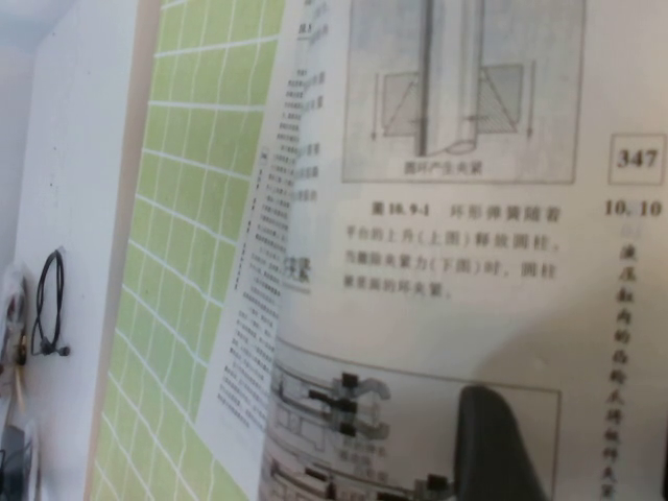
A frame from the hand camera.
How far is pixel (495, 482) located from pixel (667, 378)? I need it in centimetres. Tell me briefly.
About 5.6 cm apart.
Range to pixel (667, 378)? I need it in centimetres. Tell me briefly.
11.9 cm, roughly.
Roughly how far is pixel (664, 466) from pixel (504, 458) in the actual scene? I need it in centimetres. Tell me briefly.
About 5.0 cm, straight-line.
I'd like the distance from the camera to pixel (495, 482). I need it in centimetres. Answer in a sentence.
It's 8.2 cm away.
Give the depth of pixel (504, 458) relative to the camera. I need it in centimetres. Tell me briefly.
Close to 8.8 cm.
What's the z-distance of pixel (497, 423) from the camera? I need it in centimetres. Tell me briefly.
Close to 9.8 cm.
